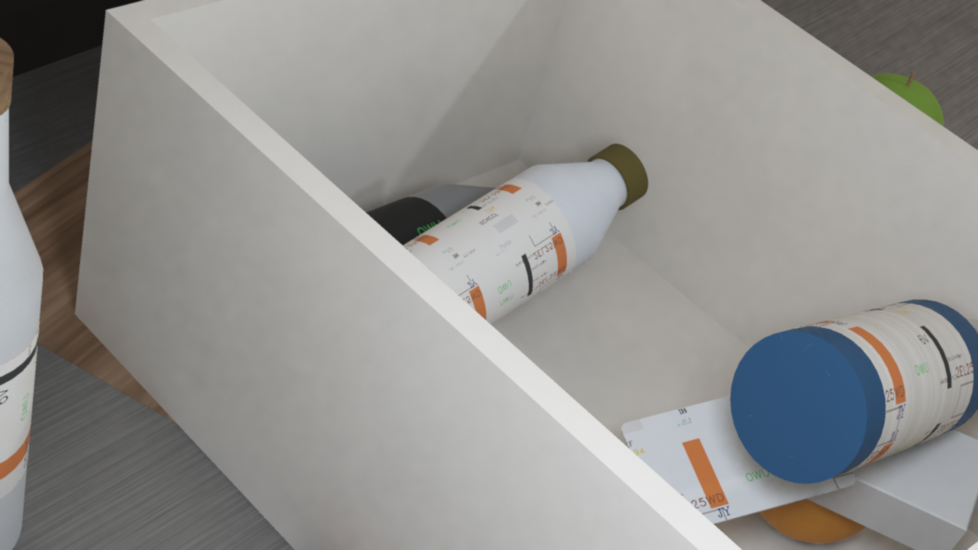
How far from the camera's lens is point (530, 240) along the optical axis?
0.77m

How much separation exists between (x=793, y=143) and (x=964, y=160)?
0.308ft

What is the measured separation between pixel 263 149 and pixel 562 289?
0.924 feet

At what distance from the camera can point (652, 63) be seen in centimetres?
87.9

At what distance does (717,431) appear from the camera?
713mm

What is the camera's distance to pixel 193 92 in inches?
26.32

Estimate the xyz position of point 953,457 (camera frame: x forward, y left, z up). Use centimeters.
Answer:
(72.0, -19.7, -7.7)

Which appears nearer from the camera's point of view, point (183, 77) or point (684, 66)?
point (183, 77)

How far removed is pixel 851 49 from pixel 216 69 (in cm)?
56.9

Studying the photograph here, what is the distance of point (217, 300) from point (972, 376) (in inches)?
12.18

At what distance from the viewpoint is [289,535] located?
72.4cm

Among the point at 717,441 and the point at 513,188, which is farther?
the point at 513,188

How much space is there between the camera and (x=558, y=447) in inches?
22.70

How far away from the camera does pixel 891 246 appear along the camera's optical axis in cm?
80.7

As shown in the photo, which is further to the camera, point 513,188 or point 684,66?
point 684,66

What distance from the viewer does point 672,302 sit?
2.982 ft

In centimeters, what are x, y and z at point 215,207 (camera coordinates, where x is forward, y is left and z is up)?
(68.4, 11.0, 2.7)
